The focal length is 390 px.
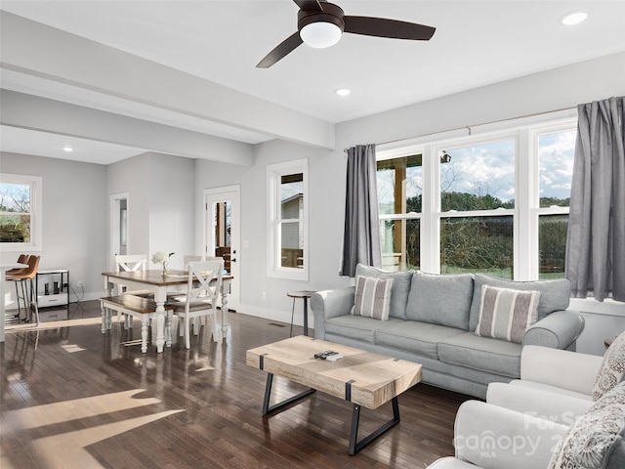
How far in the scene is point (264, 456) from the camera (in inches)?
91.4

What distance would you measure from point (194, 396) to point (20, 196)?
633 cm

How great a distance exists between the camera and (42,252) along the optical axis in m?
7.46

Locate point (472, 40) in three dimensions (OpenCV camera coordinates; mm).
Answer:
(1261, -1531, 3119)

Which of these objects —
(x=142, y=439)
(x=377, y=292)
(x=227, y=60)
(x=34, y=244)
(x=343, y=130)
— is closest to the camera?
(x=142, y=439)

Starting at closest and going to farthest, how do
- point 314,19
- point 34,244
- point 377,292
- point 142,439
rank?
1. point 314,19
2. point 142,439
3. point 377,292
4. point 34,244

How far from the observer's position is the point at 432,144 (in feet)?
14.6

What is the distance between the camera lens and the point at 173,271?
5.68 metres

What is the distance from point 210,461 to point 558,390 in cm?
198

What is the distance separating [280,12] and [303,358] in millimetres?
2394

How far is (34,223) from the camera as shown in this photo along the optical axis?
291 inches

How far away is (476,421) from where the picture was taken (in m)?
1.49

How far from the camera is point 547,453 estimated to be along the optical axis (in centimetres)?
133

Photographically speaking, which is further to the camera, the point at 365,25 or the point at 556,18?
the point at 556,18

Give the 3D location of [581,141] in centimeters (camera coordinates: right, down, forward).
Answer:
(229, -79, 336)

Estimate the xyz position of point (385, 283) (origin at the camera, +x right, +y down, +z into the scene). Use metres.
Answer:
(0.75, 0.51, 4.07)

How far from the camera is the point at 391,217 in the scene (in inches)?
192

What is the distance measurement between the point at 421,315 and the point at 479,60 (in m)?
2.39

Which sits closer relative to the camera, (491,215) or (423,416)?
(423,416)

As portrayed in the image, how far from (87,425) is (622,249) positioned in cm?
422

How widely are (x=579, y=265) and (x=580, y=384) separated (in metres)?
1.55

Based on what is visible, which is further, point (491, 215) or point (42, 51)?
point (491, 215)

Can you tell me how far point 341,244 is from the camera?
5.21m
